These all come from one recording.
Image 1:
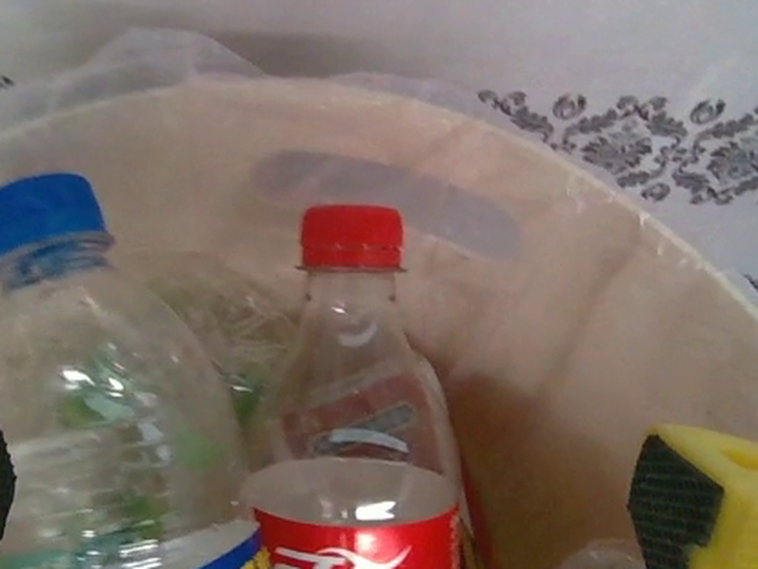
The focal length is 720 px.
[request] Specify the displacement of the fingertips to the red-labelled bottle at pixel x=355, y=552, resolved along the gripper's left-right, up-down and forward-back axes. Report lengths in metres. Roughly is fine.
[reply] 0.01 m right, 0.08 m down, 0.05 m forward
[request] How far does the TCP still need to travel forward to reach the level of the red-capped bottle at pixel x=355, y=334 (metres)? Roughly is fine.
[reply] ~0.11 m
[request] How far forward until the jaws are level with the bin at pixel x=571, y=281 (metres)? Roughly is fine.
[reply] ~0.11 m
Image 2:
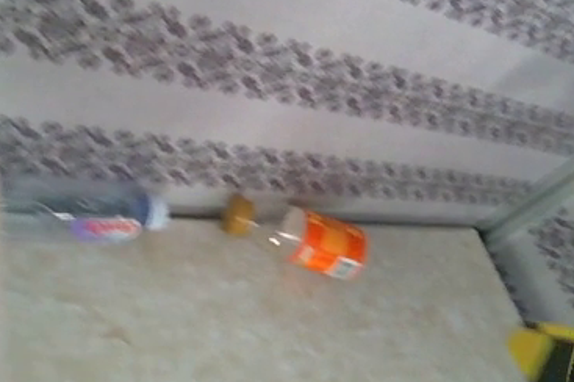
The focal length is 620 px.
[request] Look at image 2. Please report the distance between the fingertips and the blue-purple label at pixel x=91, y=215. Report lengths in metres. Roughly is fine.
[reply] ~0.44 m
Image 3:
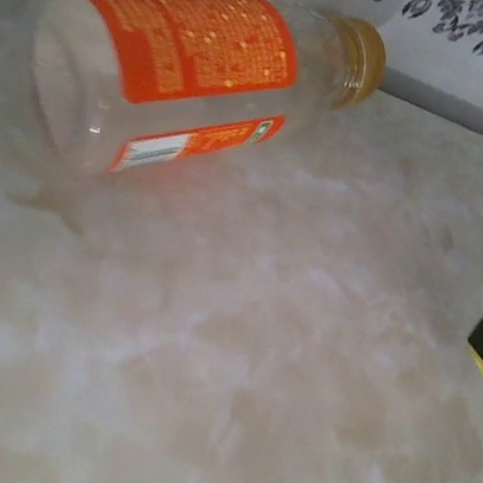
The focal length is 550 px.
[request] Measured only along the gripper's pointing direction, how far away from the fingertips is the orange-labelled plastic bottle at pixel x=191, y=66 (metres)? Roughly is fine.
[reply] ~0.12 m
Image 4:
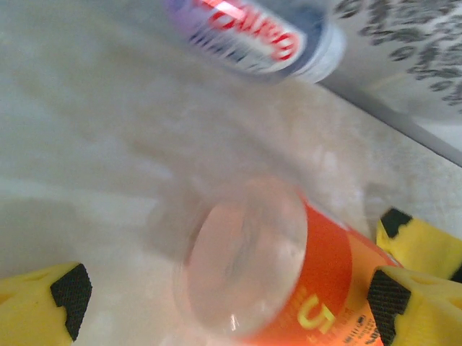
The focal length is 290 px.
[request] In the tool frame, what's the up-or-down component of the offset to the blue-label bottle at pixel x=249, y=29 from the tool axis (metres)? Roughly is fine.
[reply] 0.07 m up
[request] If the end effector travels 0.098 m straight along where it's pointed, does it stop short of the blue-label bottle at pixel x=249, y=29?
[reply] no
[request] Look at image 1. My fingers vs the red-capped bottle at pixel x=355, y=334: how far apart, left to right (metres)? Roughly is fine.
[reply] 0.01 m right
